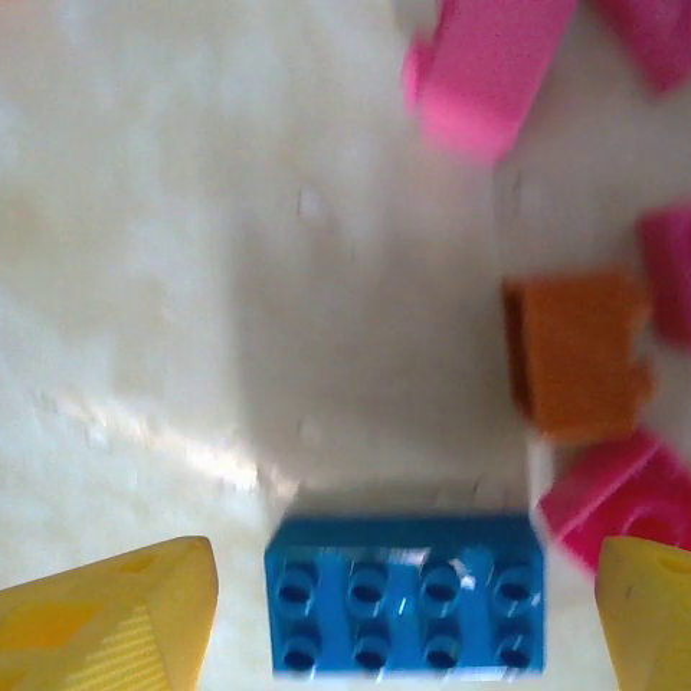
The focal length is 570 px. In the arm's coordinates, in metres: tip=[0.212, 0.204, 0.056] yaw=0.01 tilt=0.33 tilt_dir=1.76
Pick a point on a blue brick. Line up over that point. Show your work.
Blue brick: at (403, 593)
Going straight down, the gripper lands at: (417, 468)
Gap right in the picture ~ -0.002 m
Gap up in the picture ~ -0.023 m
Picture right, in the arm's axes = (cos(yaw), sin(yaw)) = (cos(0.01), sin(0.01)) = (1.000, 0.010)
Picture up, in the arm's axes = (-sin(yaw), cos(yaw)) = (-0.010, 1.000)
Move = gap right * picture right + gap up * picture up = -0.002 * (1.000, 0.010) + (-0.023) * (-0.010, 1.000) = (-0.002, -0.023) m
Goal = tip + move = (0.212, 0.204) + (-0.002, -0.023) = (0.210, 0.181) m
Distance to move = sqrt((-0.002)**2 + (-0.023)**2) = 0.023 m
Lined up before the move (within 0.02 m)? 0.023 >= 0.02, so no
